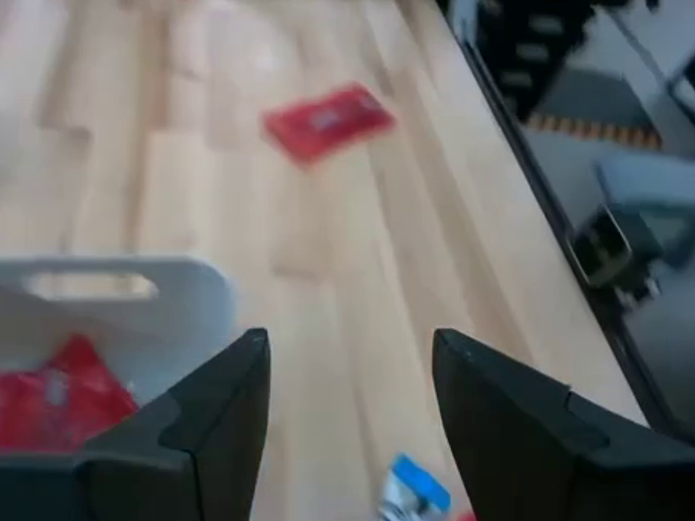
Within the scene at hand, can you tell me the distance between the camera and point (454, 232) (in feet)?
1.271

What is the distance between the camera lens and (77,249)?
1.013 feet

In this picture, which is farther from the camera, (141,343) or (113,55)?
(113,55)

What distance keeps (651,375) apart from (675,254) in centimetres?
8.7

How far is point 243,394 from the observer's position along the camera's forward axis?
78 mm

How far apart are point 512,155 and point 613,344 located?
0.190 meters

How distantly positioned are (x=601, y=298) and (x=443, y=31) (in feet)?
1.177

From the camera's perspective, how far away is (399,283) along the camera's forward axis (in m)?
0.349

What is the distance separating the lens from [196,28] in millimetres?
480

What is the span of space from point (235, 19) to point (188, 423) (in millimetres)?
525

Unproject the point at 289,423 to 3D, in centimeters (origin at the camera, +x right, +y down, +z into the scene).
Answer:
(-3.3, 9.2, 27.6)

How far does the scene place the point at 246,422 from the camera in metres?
0.081

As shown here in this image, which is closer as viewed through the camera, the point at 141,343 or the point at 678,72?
the point at 141,343

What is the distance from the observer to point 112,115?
38.7 centimetres

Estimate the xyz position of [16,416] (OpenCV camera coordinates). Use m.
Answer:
(-0.161, 0.076, 0.227)

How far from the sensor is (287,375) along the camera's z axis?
0.292 metres

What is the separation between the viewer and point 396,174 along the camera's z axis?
16.26 inches

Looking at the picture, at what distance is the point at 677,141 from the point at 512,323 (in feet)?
7.333

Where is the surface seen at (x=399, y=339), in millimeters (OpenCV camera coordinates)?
(33, 51, 322)

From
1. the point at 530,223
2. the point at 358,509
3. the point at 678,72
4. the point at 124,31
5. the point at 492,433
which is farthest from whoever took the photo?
the point at 678,72

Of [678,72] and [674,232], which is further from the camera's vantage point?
[678,72]

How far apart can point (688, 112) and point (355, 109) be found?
240.4 cm

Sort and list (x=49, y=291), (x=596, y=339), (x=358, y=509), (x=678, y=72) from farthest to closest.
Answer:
(x=678, y=72) → (x=596, y=339) → (x=358, y=509) → (x=49, y=291)
